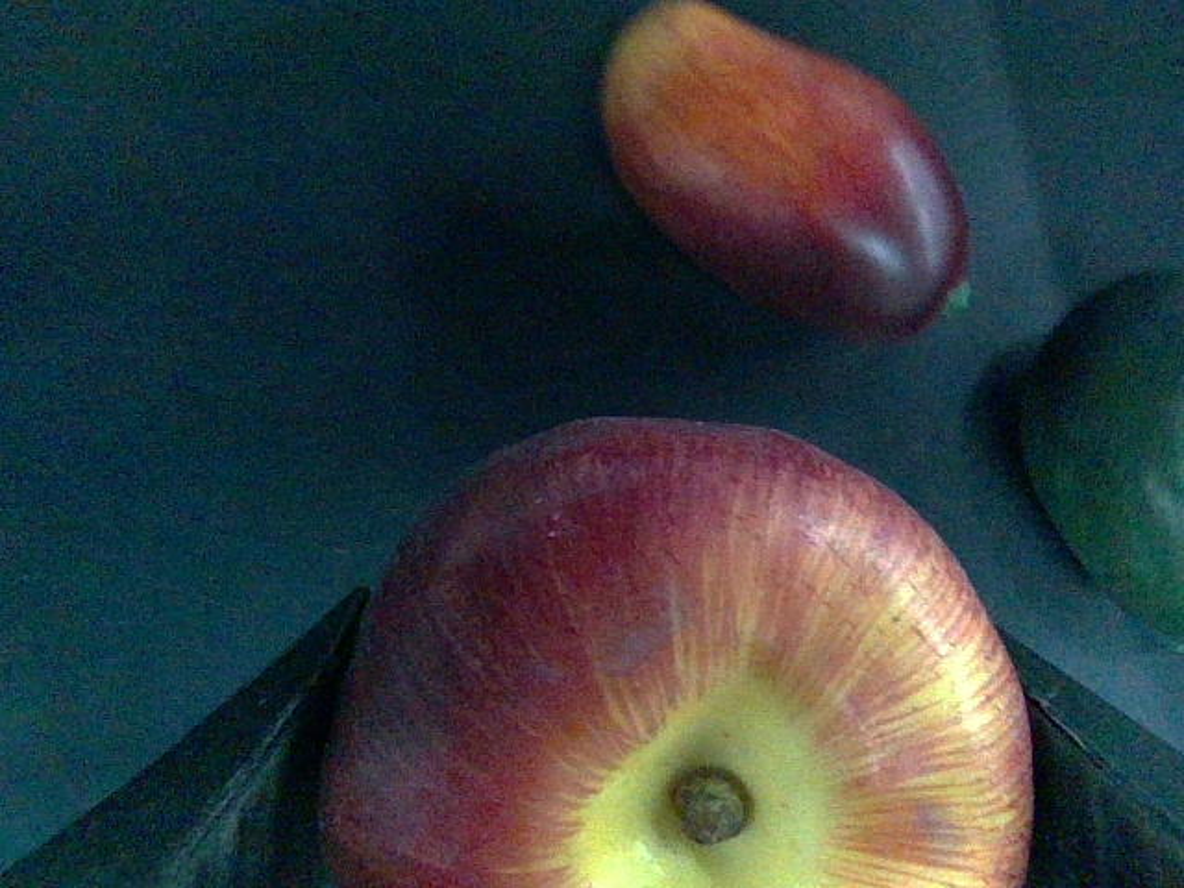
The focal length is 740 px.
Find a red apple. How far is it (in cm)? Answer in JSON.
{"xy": [676, 648], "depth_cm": 6.2}
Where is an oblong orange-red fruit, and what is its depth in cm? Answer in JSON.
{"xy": [787, 167], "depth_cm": 17.7}
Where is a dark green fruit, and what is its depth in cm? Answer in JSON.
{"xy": [1110, 444], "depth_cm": 17.6}
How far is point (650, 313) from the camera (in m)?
0.222
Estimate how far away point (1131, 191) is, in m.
0.222
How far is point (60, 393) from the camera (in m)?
0.225
